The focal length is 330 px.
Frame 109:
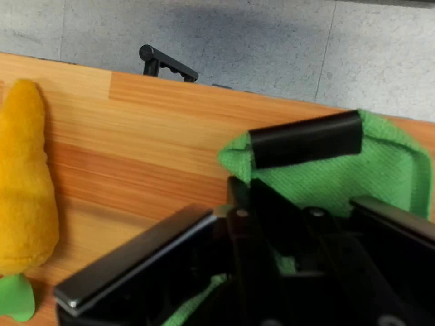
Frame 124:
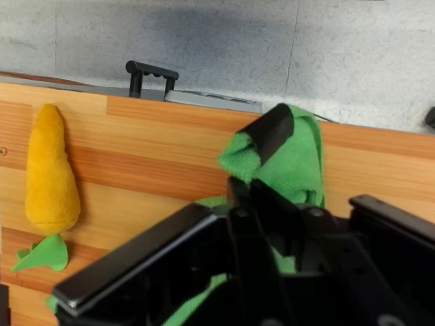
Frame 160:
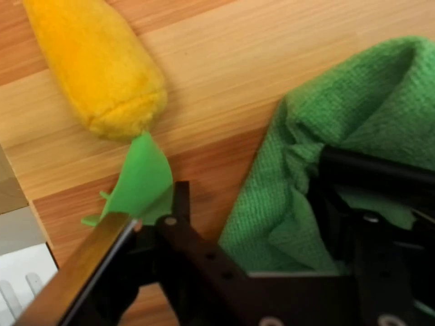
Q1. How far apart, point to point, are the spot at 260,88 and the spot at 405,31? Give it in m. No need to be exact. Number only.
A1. 0.07

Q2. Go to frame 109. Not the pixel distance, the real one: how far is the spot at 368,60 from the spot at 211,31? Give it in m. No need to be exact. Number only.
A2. 0.33

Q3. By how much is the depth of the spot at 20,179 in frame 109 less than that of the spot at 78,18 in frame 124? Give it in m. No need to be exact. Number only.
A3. 0.67

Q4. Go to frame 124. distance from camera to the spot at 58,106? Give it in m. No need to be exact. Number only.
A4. 0.28

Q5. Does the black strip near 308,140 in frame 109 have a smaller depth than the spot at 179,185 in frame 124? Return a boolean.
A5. true

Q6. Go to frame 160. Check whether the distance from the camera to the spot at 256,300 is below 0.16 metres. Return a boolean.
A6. true

